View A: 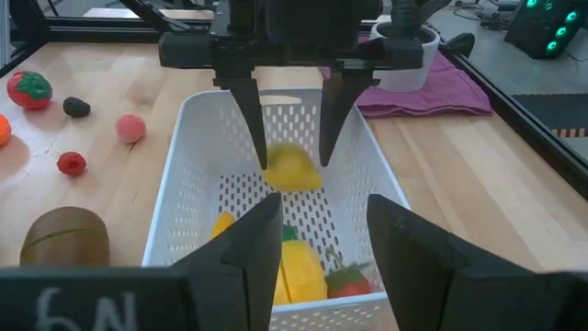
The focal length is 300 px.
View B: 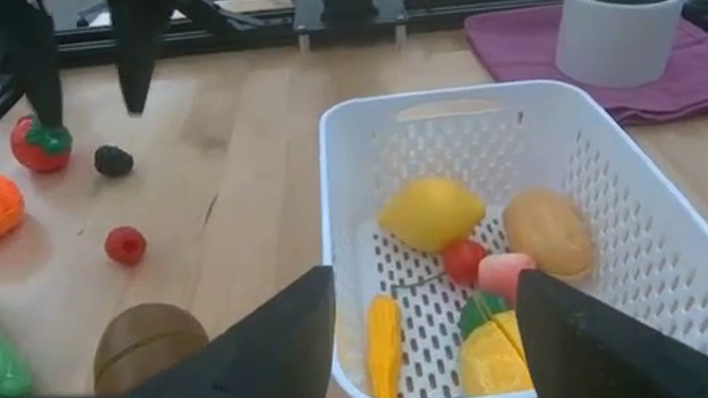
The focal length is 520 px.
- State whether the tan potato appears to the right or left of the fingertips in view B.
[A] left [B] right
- B
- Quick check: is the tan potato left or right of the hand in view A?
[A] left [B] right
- A
